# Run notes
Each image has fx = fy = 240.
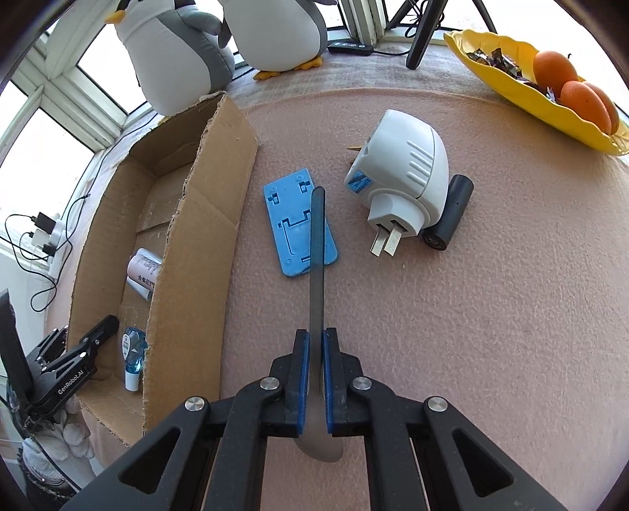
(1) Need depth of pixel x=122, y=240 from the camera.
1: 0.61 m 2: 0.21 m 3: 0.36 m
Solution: 2: 0.21 m
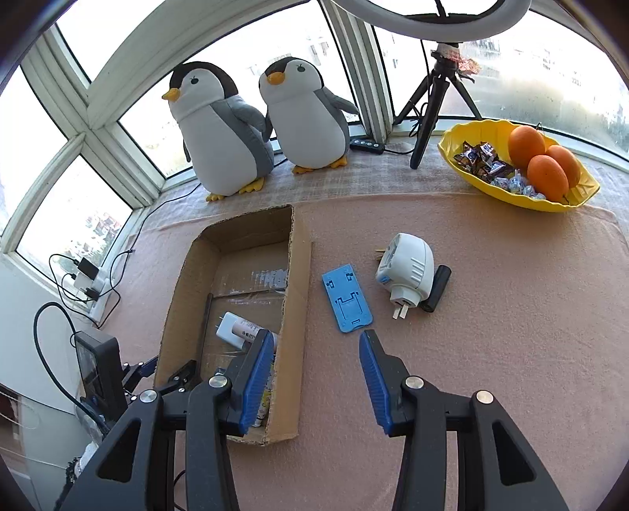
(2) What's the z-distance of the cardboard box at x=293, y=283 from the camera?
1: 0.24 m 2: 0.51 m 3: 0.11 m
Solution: 1: 0.24 m
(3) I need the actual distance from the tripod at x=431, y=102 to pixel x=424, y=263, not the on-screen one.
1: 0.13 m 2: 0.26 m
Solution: 2: 0.26 m
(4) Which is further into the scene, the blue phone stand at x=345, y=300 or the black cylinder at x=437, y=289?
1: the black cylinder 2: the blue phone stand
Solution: 2: the blue phone stand
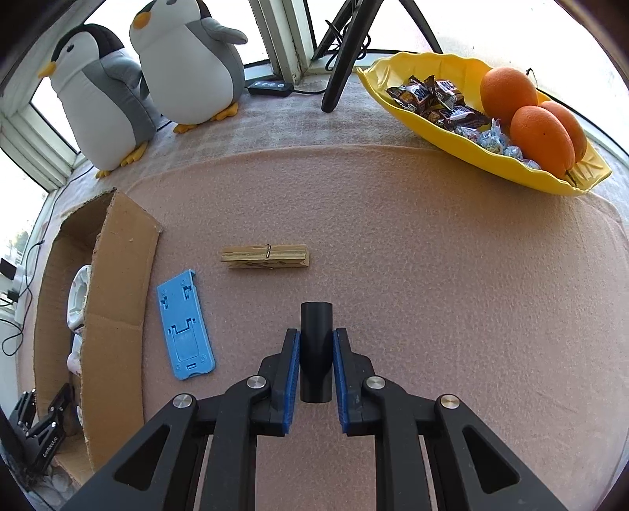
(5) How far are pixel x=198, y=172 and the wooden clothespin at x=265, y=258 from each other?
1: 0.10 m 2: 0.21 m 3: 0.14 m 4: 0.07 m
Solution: 3: 0.14 m
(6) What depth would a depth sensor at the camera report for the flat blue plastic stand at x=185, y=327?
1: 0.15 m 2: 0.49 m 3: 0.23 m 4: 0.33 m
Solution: 1: 0.15 m
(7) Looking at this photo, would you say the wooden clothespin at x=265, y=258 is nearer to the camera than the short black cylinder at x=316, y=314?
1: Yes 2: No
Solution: 2: No
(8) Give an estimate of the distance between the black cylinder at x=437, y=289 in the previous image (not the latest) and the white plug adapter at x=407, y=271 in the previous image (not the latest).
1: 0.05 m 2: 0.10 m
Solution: 1: 0.05 m
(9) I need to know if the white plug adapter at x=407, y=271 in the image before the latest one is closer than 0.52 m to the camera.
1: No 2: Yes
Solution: 2: Yes
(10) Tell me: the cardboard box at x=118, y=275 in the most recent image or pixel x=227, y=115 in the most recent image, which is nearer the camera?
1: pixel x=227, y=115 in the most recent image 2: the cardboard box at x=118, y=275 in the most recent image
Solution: 2: the cardboard box at x=118, y=275 in the most recent image
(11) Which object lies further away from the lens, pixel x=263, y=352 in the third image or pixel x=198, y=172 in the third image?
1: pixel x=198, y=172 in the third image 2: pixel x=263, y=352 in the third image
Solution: 1: pixel x=198, y=172 in the third image
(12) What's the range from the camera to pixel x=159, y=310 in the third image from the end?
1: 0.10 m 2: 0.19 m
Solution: 1: 0.10 m
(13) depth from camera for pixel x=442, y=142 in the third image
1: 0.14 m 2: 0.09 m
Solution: 1: 0.14 m
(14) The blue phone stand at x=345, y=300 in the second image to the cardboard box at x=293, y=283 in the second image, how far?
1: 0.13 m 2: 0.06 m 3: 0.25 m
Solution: 2: 0.06 m
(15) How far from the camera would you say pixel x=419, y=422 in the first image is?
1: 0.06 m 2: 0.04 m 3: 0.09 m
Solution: 1: 0.06 m
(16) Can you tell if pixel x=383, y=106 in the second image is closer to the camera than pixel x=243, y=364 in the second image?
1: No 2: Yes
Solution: 1: No
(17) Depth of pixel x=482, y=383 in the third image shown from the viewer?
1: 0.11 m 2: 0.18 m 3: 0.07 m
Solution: 1: 0.11 m
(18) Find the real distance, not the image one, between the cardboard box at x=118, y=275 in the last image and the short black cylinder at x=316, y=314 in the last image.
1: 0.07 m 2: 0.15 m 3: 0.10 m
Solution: 2: 0.15 m
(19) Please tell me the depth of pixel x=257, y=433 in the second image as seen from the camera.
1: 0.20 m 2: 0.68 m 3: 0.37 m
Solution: 1: 0.20 m
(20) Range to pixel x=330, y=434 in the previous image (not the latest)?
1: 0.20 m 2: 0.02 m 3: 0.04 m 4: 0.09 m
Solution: 1: 0.20 m
